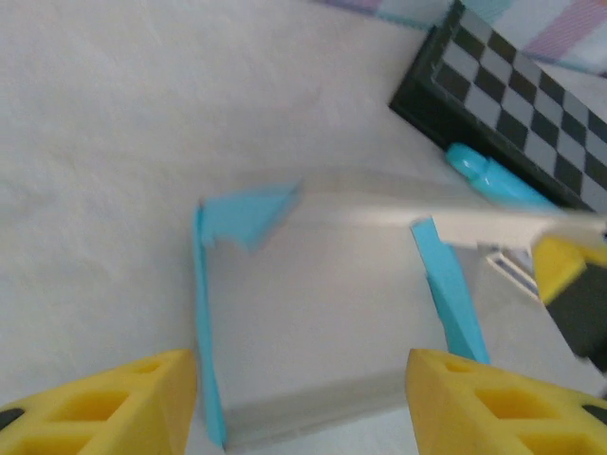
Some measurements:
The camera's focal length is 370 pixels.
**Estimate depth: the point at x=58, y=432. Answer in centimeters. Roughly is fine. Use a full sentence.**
The camera sees the point at x=58, y=432 at a depth of 6 cm.

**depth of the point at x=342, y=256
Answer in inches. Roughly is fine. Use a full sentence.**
Along the camera's viewing axis, the point at x=342, y=256 is 12 in out.

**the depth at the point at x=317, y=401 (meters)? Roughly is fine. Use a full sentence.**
The camera sees the point at x=317, y=401 at a depth of 0.25 m.

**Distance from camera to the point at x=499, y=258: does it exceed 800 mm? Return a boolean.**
False

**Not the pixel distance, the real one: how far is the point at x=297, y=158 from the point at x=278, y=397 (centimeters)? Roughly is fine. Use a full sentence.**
The segment joining the point at x=297, y=158 and the point at x=278, y=397 has a length of 18 cm.

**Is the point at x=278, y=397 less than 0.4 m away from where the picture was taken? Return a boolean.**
True

